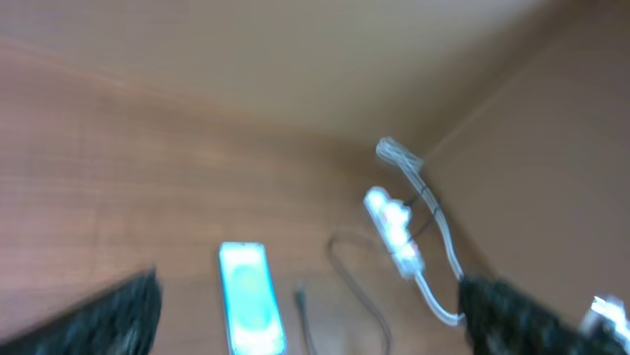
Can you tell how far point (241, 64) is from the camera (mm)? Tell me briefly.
The distance from the camera to point (241, 64) is 645 millimetres.

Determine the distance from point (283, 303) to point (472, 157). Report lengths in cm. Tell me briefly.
Straight-line distance, point (283, 303) to point (472, 157): 79.8 centimetres.

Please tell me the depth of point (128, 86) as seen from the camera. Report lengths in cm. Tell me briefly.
Seen from the camera, point (128, 86) lies at a depth of 59.8 centimetres.

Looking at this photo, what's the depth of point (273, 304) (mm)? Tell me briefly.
The z-distance from the camera to point (273, 304) is 457 millimetres.

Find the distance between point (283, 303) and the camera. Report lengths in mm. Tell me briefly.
Measured from the camera, point (283, 303) is 468 millimetres away.

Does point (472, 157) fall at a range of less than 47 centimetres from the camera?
no

